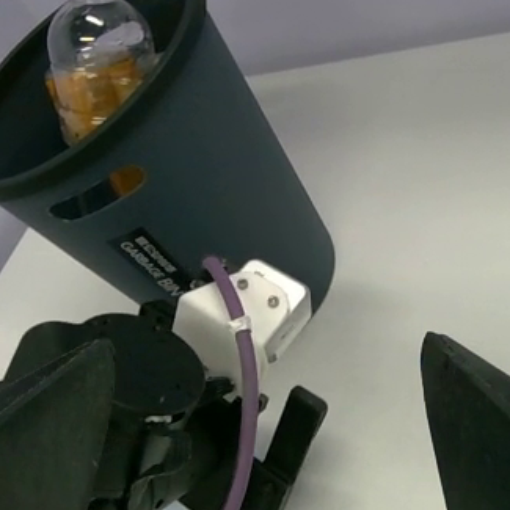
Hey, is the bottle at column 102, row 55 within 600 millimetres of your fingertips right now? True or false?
true
